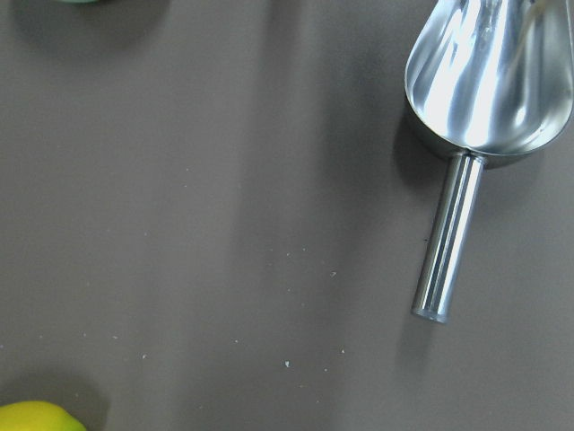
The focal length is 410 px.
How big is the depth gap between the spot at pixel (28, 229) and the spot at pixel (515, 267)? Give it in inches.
1.6

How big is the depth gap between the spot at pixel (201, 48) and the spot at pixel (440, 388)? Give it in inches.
2.0

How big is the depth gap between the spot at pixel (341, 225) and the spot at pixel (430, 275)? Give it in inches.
2.4

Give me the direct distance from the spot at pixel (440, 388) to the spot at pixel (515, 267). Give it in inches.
3.5

